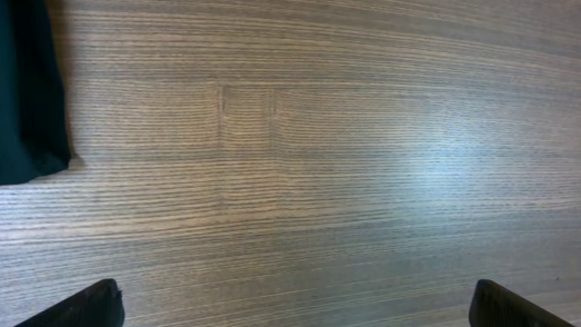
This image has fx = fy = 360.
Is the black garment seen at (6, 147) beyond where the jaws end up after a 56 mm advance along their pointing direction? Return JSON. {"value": true}
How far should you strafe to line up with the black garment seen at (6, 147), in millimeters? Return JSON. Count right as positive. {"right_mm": -148}
